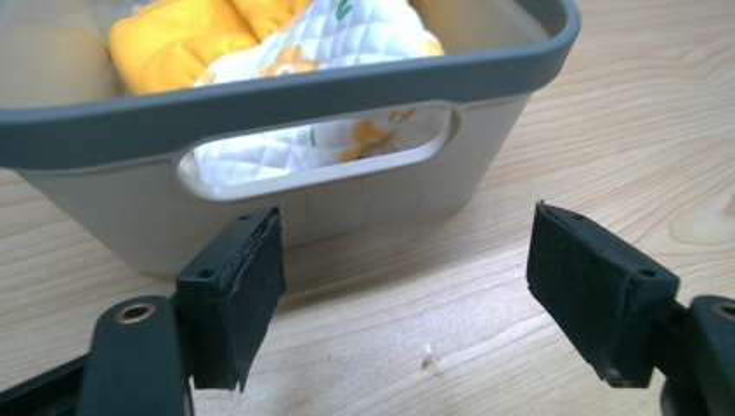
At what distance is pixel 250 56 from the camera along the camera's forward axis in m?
0.18

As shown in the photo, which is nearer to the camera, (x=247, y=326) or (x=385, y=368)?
(x=247, y=326)

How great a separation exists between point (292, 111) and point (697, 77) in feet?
1.08

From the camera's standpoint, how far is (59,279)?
152 millimetres

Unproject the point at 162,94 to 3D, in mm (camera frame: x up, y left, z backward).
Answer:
(26, 47, -86)

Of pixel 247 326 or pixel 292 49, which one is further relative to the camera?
pixel 292 49

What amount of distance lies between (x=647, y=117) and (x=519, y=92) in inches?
7.36

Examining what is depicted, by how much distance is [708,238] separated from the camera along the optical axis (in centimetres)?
18.8

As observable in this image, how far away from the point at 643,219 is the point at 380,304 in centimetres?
14.6

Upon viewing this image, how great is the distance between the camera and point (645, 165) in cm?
21.6

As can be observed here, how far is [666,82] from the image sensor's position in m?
0.27

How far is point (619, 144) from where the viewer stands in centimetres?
22.6

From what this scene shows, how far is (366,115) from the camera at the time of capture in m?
0.11

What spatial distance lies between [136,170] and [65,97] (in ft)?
0.29

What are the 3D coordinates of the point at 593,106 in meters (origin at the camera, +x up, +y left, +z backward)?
(0.067, -0.149, -0.247)

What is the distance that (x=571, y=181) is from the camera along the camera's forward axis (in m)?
0.20

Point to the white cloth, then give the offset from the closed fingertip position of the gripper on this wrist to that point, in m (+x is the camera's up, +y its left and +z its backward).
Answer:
(347, 33), offset (0.074, 0.017, -0.030)

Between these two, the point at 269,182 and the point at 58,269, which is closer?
the point at 269,182
